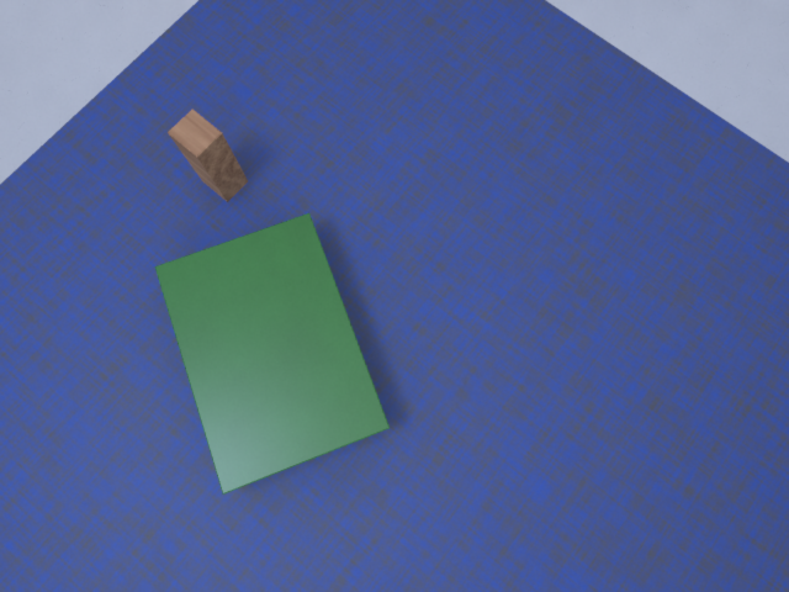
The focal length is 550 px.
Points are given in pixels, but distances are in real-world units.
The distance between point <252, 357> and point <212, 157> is 15.1 cm.
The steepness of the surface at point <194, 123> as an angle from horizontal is 0 degrees.
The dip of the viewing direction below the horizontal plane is 76 degrees.
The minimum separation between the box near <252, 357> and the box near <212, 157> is 5.0 cm.
